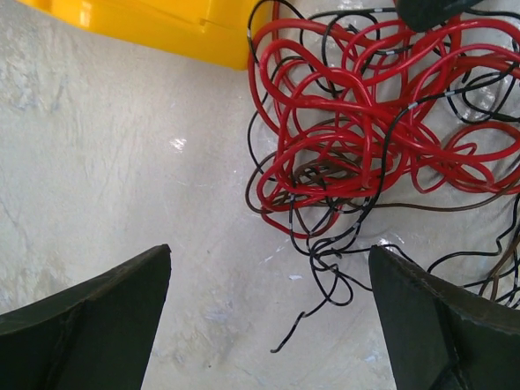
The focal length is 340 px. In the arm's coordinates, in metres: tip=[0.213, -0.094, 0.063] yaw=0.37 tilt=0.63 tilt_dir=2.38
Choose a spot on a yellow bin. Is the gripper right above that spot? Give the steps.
Yellow bin: pixel (132, 13)
Going straight down, the gripper lands at: (291, 225)
Gap right in the picture ≈ -0.042 m
Gap up in the picture ≈ 0.093 m
Picture right, in the arm's axes = (cos(yaw), sin(yaw)) = (cos(0.37), sin(0.37)) = (0.932, 0.362)
Picture up, in the arm's axes = (-sin(yaw), cos(yaw)) = (-0.362, 0.932)
Move = gap right * picture right + gap up * picture up = -0.042 * (0.932, 0.362) + 0.093 * (-0.362, 0.932) = (-0.073, 0.071) m
Goal = tip + move = (0.213, -0.094) + (-0.073, 0.071) = (0.140, -0.023) m
Distance to move = sqrt((-0.073)^2 + 0.071^2) = 0.102 m
Lined up (within 0.02 m)? 0.102 >= 0.02, so no
